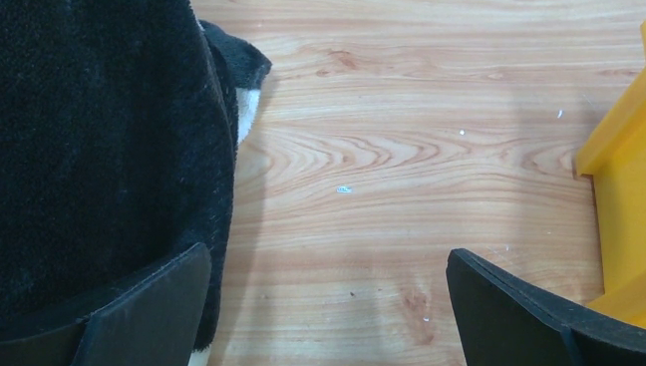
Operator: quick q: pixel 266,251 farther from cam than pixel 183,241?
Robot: yes
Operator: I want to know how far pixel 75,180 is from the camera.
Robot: 12 cm
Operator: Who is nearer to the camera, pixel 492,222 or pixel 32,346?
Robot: pixel 32,346
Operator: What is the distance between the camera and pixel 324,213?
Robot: 24 cm
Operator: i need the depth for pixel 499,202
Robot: 24 cm
